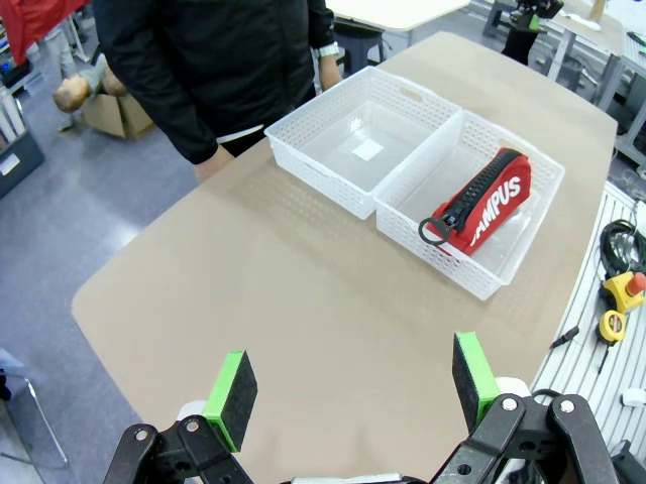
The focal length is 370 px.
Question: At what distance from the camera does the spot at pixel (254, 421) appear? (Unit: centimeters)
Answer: 40.1

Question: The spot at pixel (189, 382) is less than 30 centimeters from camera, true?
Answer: No.

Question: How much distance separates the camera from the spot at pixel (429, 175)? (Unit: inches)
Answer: 23.9

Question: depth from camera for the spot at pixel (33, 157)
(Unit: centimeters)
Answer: 203.3

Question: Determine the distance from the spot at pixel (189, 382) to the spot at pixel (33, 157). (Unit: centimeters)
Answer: 267.8

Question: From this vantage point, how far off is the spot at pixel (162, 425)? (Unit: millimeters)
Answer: 392

